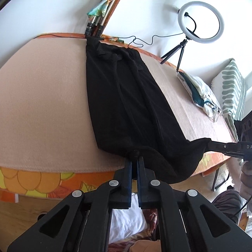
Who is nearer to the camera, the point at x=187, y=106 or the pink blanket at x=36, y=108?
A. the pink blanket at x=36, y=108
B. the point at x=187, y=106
A. the pink blanket at x=36, y=108
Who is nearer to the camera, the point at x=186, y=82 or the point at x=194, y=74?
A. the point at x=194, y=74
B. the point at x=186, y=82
B. the point at x=186, y=82
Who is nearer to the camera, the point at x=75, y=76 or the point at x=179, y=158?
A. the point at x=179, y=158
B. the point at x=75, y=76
A. the point at x=179, y=158
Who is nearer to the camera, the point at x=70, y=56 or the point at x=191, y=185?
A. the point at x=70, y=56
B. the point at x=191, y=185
A. the point at x=70, y=56
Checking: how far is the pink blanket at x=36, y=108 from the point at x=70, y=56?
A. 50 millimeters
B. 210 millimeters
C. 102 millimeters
B. 210 millimeters
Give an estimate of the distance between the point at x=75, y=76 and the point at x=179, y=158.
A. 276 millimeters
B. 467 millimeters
A. 276 millimeters
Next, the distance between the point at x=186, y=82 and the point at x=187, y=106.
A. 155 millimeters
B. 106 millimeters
A. 155 millimeters
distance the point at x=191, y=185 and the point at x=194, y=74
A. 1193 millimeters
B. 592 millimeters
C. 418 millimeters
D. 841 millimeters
D. 841 millimeters
